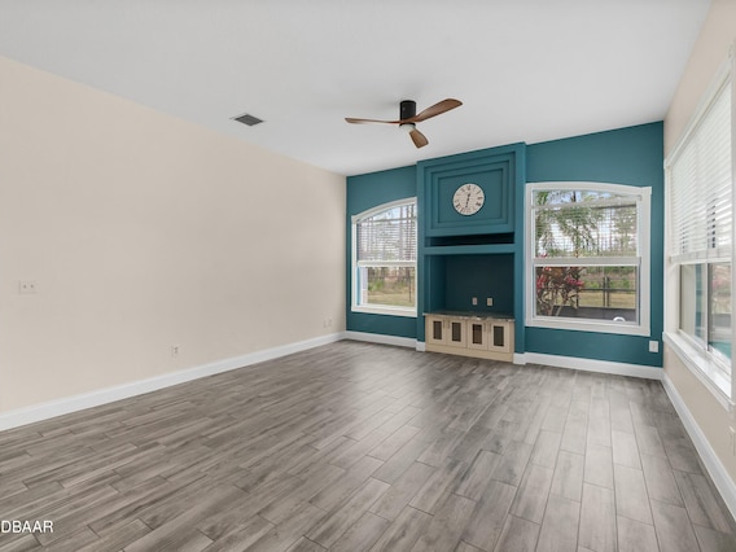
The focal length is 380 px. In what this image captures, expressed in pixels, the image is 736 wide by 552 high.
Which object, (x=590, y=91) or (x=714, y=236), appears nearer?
(x=714, y=236)

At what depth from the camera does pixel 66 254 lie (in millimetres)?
3278

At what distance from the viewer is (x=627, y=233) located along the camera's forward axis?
15.0 feet

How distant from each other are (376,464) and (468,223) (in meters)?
3.88

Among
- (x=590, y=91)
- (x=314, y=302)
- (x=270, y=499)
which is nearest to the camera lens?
(x=270, y=499)

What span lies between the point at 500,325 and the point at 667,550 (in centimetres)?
347

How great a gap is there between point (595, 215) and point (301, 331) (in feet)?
14.2

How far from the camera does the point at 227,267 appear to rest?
472 cm

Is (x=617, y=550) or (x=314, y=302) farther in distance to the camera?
(x=314, y=302)

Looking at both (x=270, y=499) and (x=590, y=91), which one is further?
(x=590, y=91)

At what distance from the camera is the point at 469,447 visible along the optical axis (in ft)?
8.88

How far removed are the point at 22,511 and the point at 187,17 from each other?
10.1 ft

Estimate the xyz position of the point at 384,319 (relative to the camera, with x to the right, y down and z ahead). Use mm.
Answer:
(271, 737, 6411)

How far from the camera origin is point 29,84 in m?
3.04

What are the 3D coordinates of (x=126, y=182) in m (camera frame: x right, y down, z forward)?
(-2.39, -0.93, 3.69)

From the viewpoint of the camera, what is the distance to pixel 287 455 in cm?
259

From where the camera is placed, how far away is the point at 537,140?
4.92 meters

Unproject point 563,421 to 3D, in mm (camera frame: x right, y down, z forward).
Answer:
(1630, 1220, 3180)

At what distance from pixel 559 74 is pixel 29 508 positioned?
4.72 meters

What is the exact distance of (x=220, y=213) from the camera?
15.2ft

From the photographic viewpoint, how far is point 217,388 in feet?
13.2

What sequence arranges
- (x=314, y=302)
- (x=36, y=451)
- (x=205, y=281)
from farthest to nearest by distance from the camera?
(x=314, y=302)
(x=205, y=281)
(x=36, y=451)

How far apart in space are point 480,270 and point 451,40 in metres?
3.65
